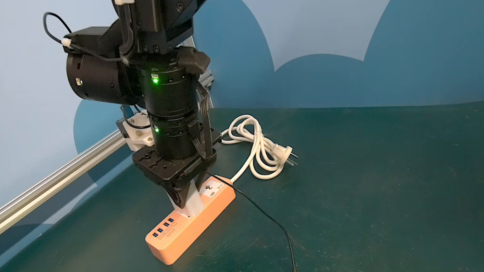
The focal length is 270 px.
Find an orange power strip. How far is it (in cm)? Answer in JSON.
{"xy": [169, 239], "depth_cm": 35.8}
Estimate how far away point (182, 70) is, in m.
0.242
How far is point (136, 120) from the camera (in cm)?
35.0
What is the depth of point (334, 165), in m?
0.435
